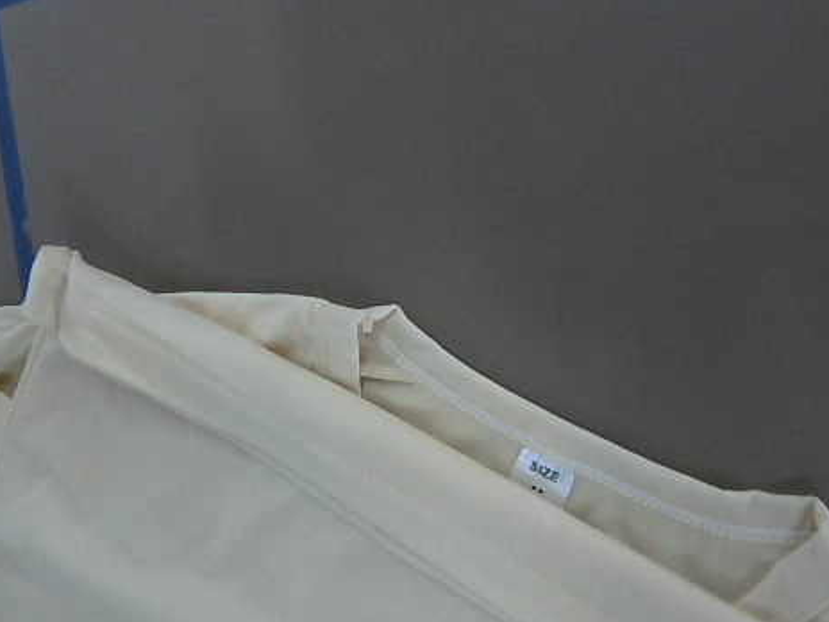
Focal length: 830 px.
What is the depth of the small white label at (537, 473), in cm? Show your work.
Real span ≈ 2.0 cm
Edges: (515, 462), (568, 490)
Apparent span = √((568 − 515)² + (490 − 462)²) = 60 px
Distance from the camera = focal length × real span ÷ apparent span = 830 × 2.0 ÷ 60 = 27.7 cm
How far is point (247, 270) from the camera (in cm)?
32.7
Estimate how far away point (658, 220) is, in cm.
27.6
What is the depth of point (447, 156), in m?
0.299
